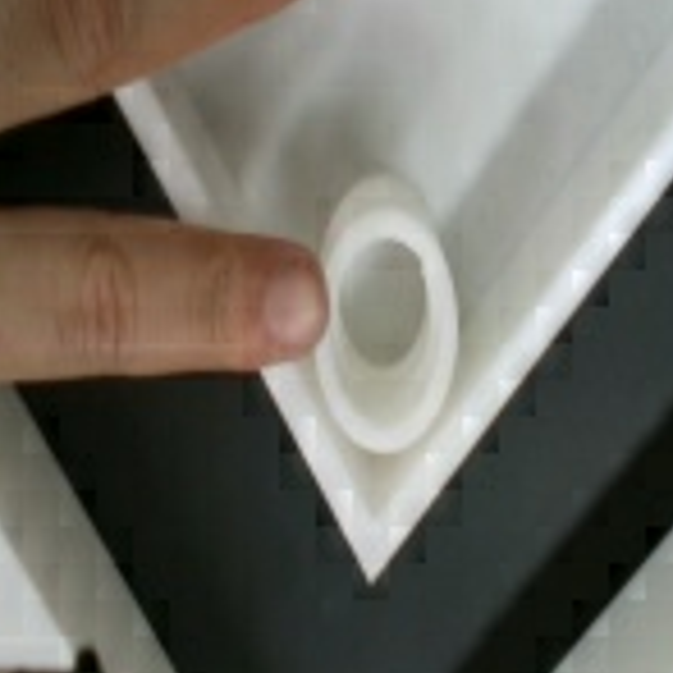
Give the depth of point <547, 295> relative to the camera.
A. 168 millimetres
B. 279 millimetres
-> A
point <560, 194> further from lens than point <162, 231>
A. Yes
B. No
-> A
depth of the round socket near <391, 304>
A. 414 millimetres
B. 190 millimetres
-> B
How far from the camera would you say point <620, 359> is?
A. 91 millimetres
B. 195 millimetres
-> B
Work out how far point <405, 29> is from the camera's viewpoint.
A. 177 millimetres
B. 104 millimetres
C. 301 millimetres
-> A
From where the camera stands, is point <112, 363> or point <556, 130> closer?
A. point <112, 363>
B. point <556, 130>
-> A
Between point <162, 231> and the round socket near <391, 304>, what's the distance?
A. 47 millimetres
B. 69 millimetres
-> B
